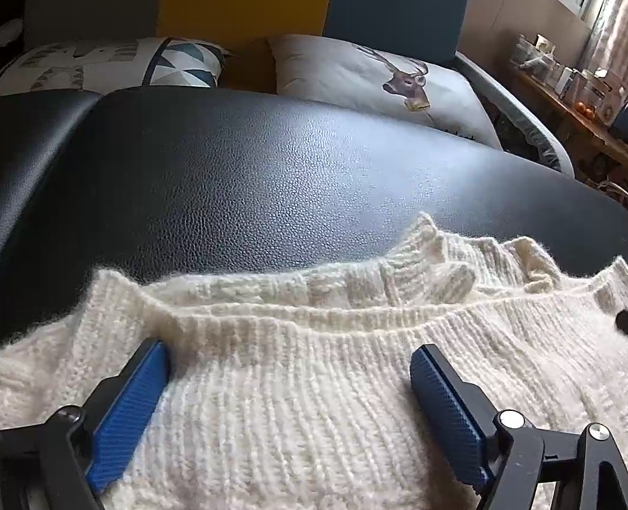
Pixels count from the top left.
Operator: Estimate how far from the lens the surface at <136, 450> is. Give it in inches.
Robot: about 3.2 in
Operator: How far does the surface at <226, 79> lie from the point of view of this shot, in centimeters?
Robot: about 69.4 cm
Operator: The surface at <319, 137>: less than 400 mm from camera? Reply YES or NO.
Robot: YES
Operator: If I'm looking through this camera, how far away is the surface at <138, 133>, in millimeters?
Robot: about 216 mm
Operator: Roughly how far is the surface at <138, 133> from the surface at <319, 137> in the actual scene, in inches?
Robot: about 5.4 in
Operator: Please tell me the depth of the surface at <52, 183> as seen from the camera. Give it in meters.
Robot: about 0.169 m
